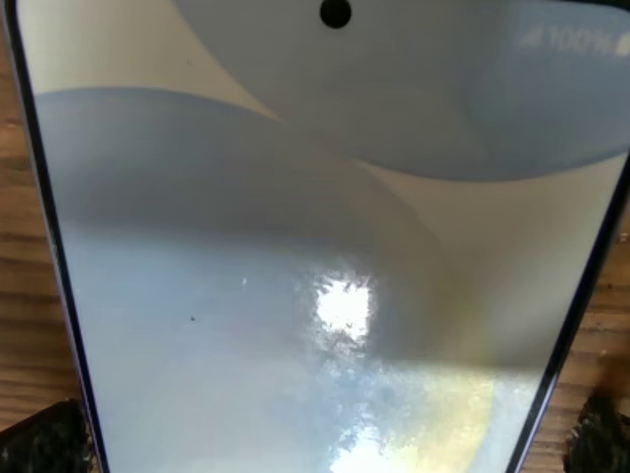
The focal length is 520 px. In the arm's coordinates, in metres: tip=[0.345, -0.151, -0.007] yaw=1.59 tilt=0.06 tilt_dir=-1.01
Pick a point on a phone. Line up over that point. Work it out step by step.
Phone: pixel (338, 140)
Going straight down, the gripper lands at: (337, 434)
Error right in the image ≈ 0.000 m
Error up in the image ≈ 0.055 m
Image right, in the arm's axes = (cos(yaw), sin(yaw)) = (cos(1.59), sin(1.59)) = (-0.019, 1.000)
Image up, in the arm's axes = (-sin(yaw), cos(yaw)) = (-1.000, -0.019)
Move = error right × image right + error up × image up = 0.000 × (-0.019, 1.000) + 0.055 × (-1.000, -0.019) = (-0.055, -0.001) m
Target = tip + move = (0.345, -0.151) + (-0.055, -0.001) = (0.290, -0.152) m
Length of the move = √((-0.055)² + (-0.001)²) = 0.055 m
Lined up before the move (within 0.02 m)? 0.055 ≥ 0.02, so no
